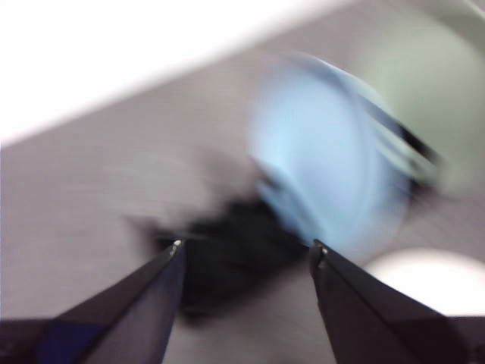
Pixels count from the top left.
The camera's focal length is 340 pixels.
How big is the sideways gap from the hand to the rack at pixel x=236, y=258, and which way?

Best guess: 0.017 m left.

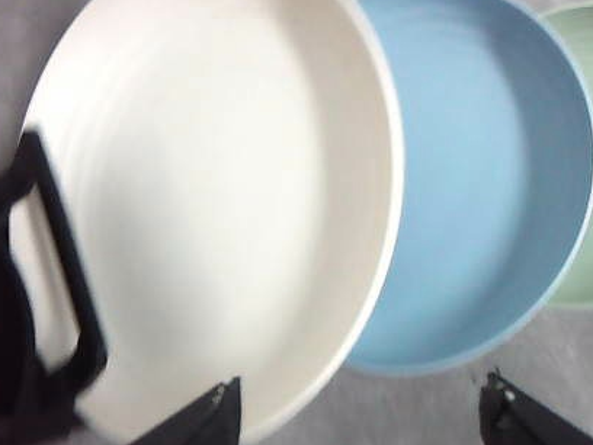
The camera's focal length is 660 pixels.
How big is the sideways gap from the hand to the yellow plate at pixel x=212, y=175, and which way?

Best guess: 0.068 m left.

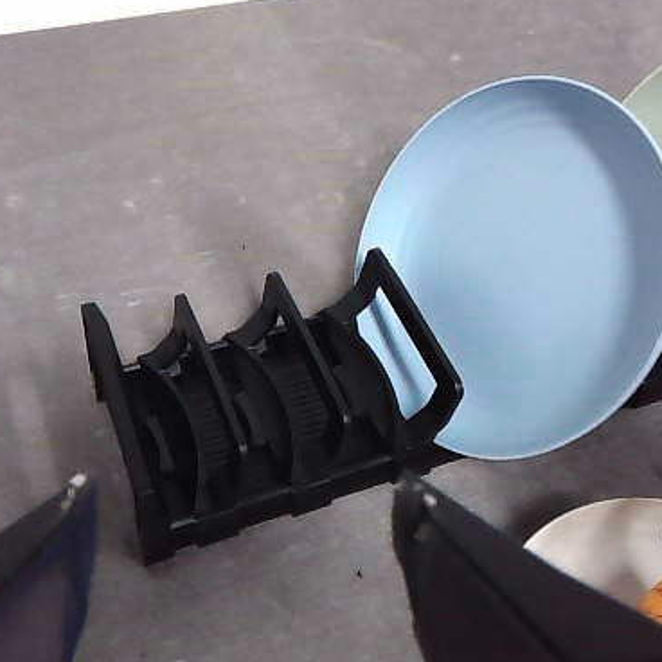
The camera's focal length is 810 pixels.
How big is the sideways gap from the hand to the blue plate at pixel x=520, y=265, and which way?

Best guess: 0.150 m right.

